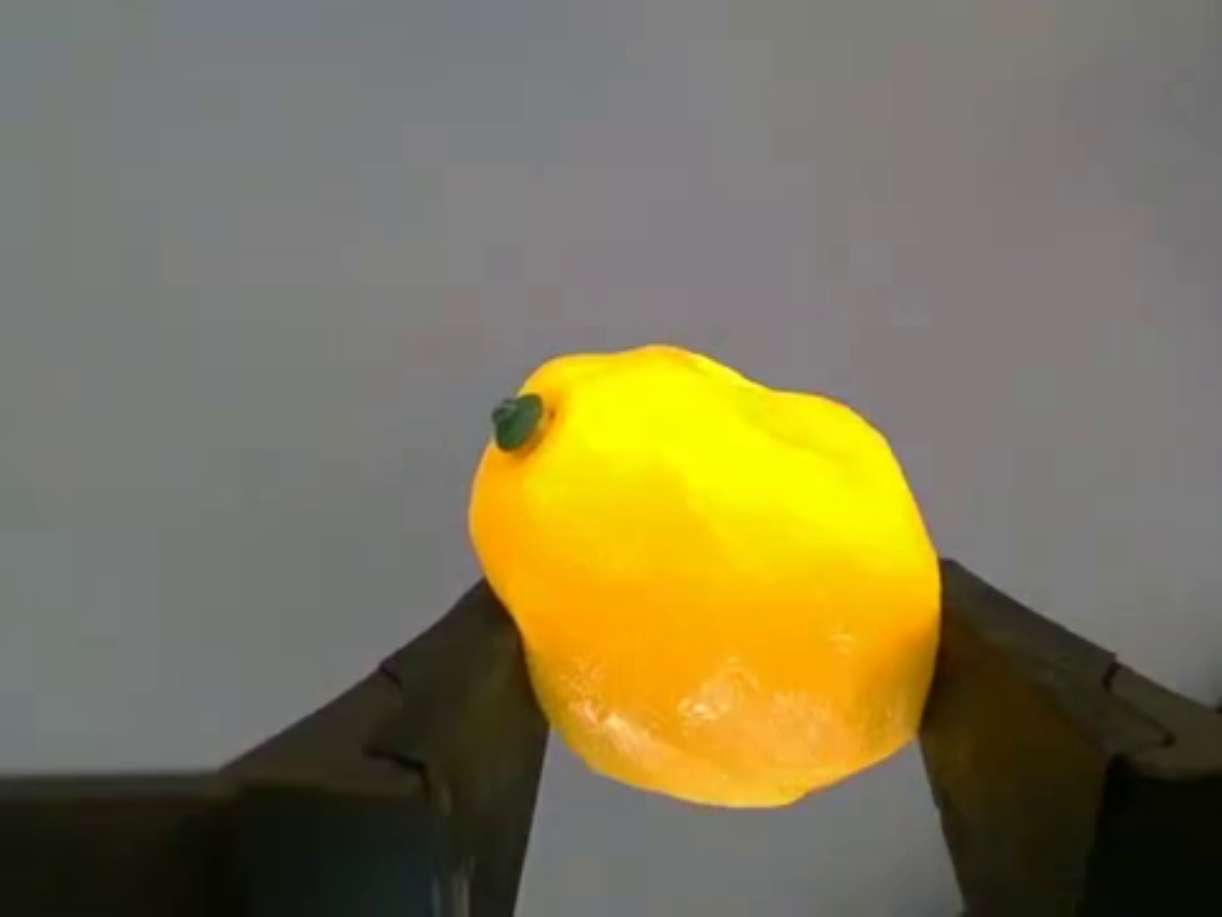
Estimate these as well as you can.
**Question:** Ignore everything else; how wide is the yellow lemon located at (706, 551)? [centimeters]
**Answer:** 4.7

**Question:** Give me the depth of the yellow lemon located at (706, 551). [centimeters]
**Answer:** 8.7

